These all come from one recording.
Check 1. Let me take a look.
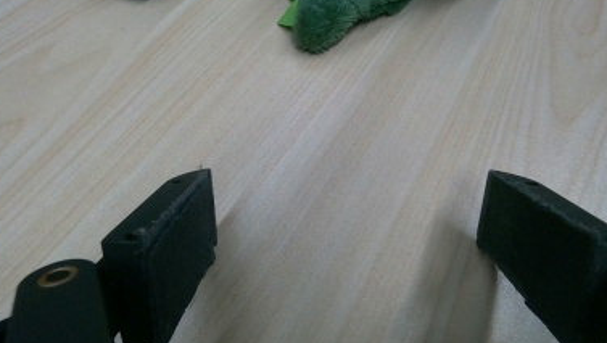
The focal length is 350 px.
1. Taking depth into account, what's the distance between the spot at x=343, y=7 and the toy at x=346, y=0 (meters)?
0.003 meters
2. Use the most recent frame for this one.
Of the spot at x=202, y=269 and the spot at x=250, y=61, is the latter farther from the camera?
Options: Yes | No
Yes
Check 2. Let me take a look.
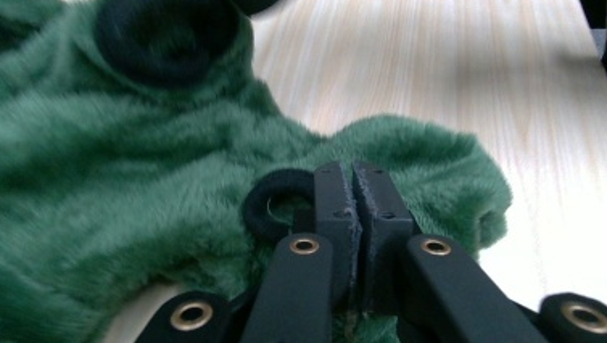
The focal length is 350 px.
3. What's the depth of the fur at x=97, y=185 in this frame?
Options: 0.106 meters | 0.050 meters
0.106 meters
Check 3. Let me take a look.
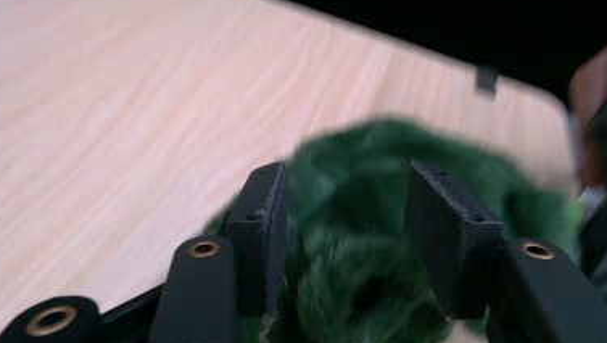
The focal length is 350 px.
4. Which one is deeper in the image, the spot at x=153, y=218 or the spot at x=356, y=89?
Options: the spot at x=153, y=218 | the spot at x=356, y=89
the spot at x=356, y=89
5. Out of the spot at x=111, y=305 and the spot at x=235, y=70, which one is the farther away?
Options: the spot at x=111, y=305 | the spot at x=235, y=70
the spot at x=235, y=70
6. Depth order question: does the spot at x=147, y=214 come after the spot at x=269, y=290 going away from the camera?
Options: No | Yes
Yes
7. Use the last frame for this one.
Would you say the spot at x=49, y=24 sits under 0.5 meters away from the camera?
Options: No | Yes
Yes
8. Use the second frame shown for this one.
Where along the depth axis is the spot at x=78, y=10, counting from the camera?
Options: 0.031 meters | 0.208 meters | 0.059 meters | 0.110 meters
0.110 meters
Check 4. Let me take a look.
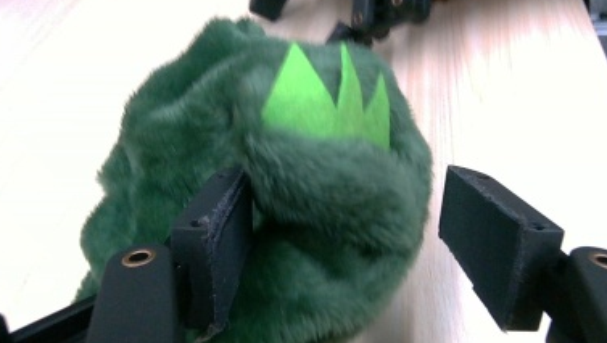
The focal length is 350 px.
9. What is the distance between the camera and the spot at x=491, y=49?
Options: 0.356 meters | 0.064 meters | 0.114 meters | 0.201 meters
0.201 meters
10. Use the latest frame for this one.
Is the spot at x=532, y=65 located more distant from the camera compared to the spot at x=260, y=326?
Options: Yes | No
Yes
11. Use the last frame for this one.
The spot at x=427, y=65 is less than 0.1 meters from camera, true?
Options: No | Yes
No
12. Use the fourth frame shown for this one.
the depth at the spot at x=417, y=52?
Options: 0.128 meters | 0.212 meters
0.212 meters
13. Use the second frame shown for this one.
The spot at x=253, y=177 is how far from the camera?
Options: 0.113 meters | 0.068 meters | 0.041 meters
0.113 meters
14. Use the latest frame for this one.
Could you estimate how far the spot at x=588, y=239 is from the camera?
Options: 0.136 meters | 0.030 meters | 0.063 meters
0.136 meters
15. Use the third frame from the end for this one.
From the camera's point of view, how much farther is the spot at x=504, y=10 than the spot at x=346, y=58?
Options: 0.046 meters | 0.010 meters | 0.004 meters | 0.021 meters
0.046 meters
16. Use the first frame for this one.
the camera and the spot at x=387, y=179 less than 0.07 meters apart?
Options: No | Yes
No
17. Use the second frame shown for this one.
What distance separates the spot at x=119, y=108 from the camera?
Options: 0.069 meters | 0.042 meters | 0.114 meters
0.114 meters
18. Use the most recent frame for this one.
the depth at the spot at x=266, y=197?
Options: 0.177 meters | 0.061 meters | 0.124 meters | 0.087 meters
0.087 meters
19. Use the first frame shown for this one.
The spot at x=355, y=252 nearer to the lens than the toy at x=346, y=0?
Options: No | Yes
Yes
